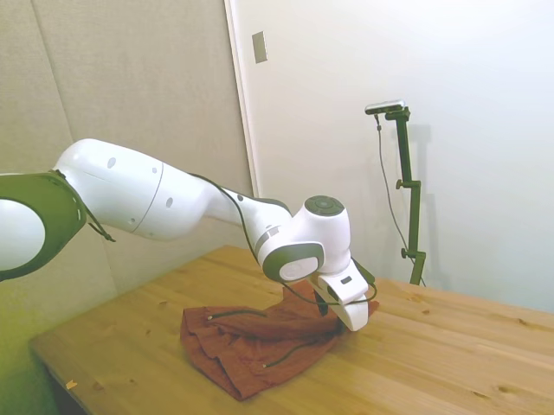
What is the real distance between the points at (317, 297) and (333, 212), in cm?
29.6
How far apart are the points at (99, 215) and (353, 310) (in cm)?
45.0
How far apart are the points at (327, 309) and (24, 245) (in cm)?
64.1
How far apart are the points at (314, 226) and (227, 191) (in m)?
0.168
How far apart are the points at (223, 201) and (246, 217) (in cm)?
6.6
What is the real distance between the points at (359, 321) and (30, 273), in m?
0.521
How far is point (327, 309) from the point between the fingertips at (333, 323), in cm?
3.5
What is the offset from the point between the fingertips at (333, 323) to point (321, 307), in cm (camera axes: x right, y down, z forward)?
-2.7, -3.7, 0.5
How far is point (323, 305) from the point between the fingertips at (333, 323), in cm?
4.7
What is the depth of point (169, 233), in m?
0.458
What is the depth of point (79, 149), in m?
0.399
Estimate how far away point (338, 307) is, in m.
0.672
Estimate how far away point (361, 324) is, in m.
0.644
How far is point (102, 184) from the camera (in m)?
0.400
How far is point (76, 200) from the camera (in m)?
0.371
